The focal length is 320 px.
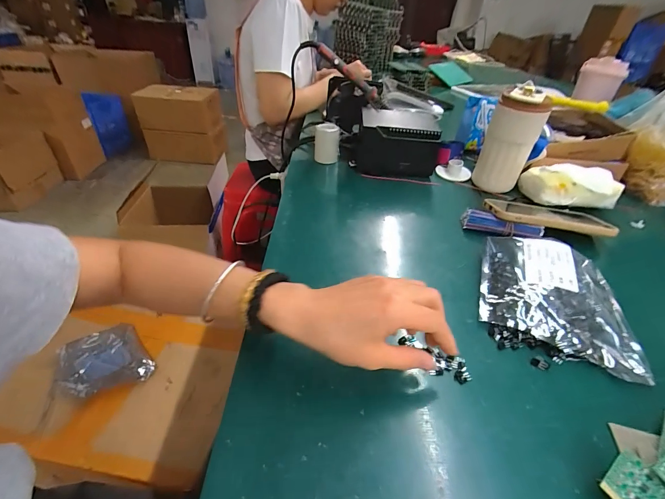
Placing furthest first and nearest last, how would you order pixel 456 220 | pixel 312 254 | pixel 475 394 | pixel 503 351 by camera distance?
pixel 456 220 > pixel 312 254 > pixel 503 351 > pixel 475 394

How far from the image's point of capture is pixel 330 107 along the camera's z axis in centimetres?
80.2

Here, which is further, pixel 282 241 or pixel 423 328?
pixel 282 241

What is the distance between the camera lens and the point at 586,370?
0.30 m

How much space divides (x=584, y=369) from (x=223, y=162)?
5.007 ft

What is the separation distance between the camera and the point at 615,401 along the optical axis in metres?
0.28

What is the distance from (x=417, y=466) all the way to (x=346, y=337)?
0.10 meters

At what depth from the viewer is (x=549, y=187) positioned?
0.52 metres

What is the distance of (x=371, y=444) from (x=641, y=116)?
0.77 meters

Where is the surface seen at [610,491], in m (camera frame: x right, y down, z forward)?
(0.176, 0.153, 0.204)

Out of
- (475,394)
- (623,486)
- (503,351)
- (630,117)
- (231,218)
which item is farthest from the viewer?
(231,218)

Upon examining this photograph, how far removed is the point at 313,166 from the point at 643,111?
2.070 feet

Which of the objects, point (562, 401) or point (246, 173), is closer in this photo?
point (562, 401)

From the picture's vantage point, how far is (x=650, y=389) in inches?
11.30

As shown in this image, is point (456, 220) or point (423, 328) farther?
point (456, 220)

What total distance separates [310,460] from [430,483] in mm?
83

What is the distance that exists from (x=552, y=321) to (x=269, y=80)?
841mm

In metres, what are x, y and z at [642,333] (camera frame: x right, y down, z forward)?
(0.413, 0.112, 0.428)

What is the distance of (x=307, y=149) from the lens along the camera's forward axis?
70.0 centimetres

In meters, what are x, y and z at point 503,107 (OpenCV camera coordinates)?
(0.264, -0.219, 0.497)

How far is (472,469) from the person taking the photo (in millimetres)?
228

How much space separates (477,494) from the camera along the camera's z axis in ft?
0.71

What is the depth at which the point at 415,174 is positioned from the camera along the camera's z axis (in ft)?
1.97
